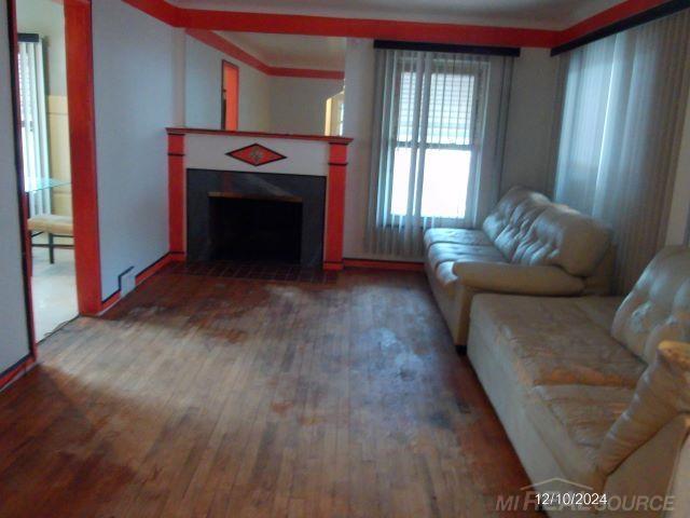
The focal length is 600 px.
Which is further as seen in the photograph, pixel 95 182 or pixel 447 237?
pixel 447 237

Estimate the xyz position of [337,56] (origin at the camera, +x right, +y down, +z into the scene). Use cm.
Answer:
(-9, -271, 806)

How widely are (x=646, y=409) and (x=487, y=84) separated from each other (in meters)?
4.16

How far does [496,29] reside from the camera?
16.9 ft

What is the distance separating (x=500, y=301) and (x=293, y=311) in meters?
1.58

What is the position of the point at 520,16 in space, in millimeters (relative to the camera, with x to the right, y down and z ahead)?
(1452, -2006, 4980)

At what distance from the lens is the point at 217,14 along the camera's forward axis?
16.8 ft

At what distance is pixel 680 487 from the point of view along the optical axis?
145cm

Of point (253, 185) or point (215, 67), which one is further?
point (215, 67)

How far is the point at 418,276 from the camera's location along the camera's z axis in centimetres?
538

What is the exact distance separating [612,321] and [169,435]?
6.93 ft

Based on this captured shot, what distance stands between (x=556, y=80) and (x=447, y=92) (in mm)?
941

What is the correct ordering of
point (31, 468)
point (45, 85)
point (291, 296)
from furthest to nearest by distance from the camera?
point (45, 85), point (291, 296), point (31, 468)

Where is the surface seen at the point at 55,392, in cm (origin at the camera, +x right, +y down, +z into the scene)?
(-136, 63, 283)

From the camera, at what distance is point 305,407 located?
9.27 feet

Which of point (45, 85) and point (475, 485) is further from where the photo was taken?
point (45, 85)

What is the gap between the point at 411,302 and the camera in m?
4.58

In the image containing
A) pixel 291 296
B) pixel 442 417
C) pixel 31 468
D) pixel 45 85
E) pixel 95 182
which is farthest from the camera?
pixel 45 85

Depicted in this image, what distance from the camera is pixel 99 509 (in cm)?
204

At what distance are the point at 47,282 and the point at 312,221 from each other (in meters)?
2.18

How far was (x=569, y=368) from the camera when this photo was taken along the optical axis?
2.33 m

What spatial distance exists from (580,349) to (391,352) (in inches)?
49.3

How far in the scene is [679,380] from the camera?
1399 mm
